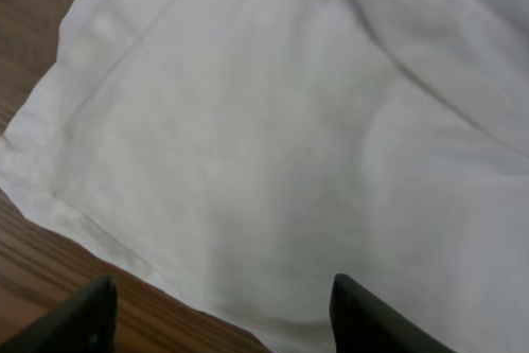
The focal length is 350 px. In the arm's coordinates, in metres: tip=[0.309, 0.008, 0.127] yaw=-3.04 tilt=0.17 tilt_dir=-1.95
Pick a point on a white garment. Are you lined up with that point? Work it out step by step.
White garment: pixel (281, 131)
Spot straight below the gripper: (208, 158)
Gap right in the image ≈ 0.048 m
Gap up in the image ≈ 0.017 m
Image right, in the arm's axes = (cos(yaw), sin(yaw)) = (cos(-3.04), sin(-3.04)) = (-0.995, -0.101)
Image up, in the arm's axes = (-sin(yaw), cos(yaw)) = (0.101, -0.995)
Move = gap right * image right + gap up * image up = 0.048 * (-0.995, -0.101) + 0.017 * (0.101, -0.995) = (-0.046, -0.022) m
Target = tip + move = (0.309, 0.008) + (-0.046, -0.022) = (0.263, -0.014) m
Length of the move = sqrt((-0.046)^2 + (-0.022)^2) = 0.051 m
Lined up (within 0.02 m)? 0.051 >= 0.02, so no
